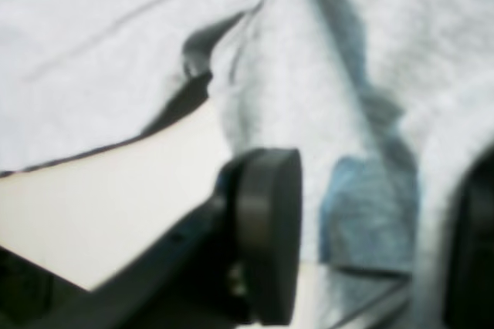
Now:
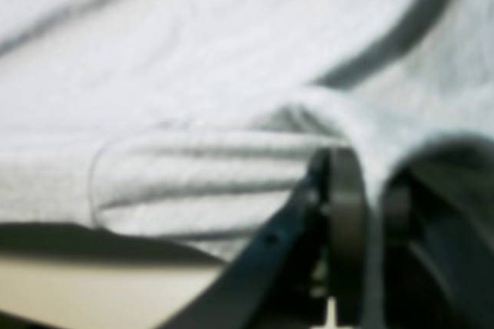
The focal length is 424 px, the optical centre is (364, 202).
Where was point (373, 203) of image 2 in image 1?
moved
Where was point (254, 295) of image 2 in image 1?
on the gripper
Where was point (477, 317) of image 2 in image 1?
on the gripper
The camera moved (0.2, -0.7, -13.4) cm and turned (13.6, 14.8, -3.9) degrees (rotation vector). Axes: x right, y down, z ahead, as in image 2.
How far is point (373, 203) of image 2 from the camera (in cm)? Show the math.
Same point in image 1: it moved, so can't triangulate
Depth by eye ≈ 9.3 cm
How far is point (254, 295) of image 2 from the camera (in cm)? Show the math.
Same point in image 1: it moves with the camera, so can't triangulate
Depth by eye ≈ 6.9 cm
